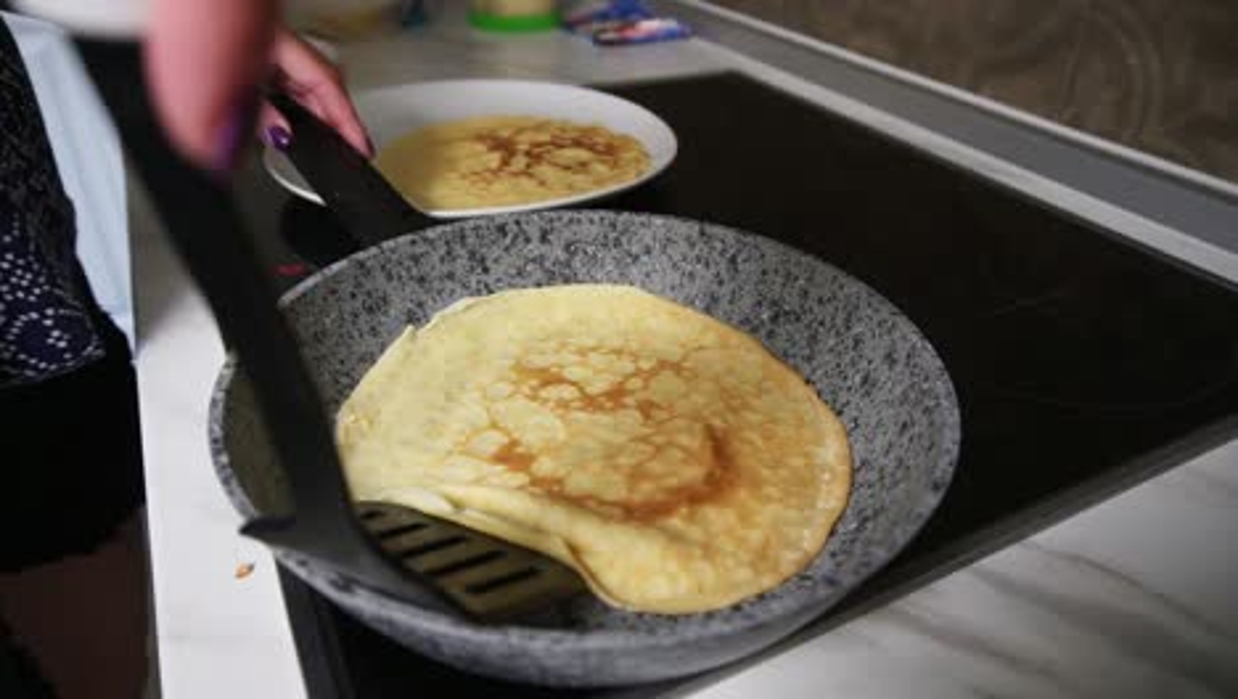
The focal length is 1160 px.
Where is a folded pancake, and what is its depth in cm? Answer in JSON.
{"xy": [604, 440], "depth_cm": 43.3}
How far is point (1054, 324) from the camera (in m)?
0.557
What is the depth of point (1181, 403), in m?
0.492
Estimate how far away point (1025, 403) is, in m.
0.491
